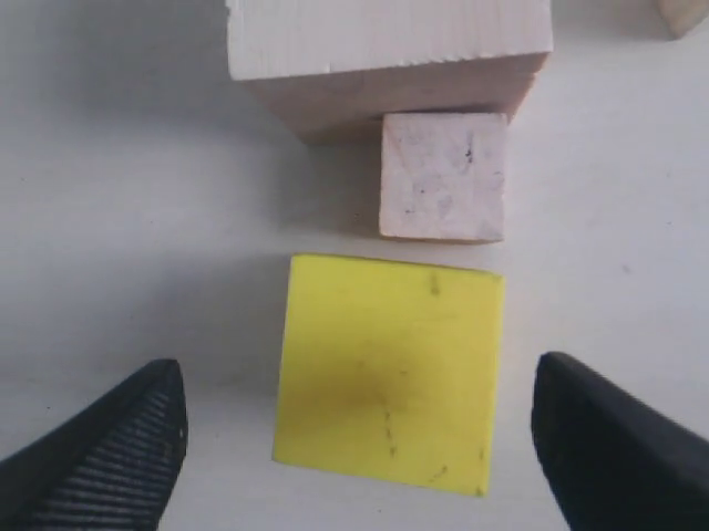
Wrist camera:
**How far does the tiny cube near [441, 159] sit to either side of the jaws?
(A) left 0.03 m (B) right 0.03 m**
B

**Straight-line distance, gripper fingertips to the yellow cube near [392, 342]?
(A) 0.02 m (B) 0.03 m**
B

**Give the sideways, vertical and forward/back distances from the fingertips to the large cube near [334, 65].
(A) left 0.01 m, then down 0.07 m, then forward 0.04 m (B) left 0.01 m, then up 0.07 m, then forward 0.04 m**
B

**The tiny cube near [441, 159]: still ahead of the fingertips after they advance 0.1 m in the direction they face?
(A) Yes (B) No**
B

**In the wrist camera's image, what's the vertical gap between the tiny cube near [441, 159] and the gripper's pointing direction?
(A) up 0.04 m (B) down 0.04 m**
A

